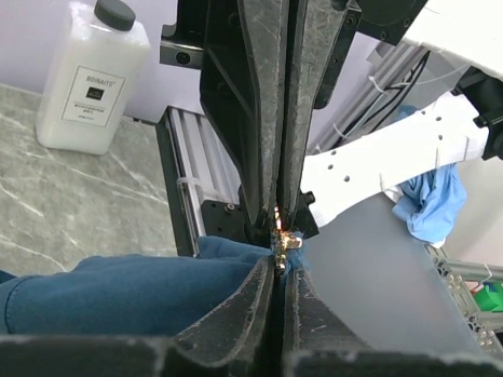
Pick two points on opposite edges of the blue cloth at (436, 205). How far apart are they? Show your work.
Real span ~ 13.9 cm
Endpoints: (402, 219), (465, 194)
Apparent span = sqrt((465 - 402)**2 + (219 - 194)**2) = 68 px
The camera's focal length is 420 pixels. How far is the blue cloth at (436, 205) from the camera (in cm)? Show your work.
Distance = focal length * real span / apparent span = 420 * 13.9 / 68 = 85.9 cm
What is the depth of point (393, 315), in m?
0.648
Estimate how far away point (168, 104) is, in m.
0.652
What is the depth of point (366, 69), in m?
0.727
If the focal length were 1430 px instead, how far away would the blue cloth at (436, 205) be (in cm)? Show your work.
Distance = focal length * real span / apparent span = 1430 * 13.9 / 68 = 292.3 cm
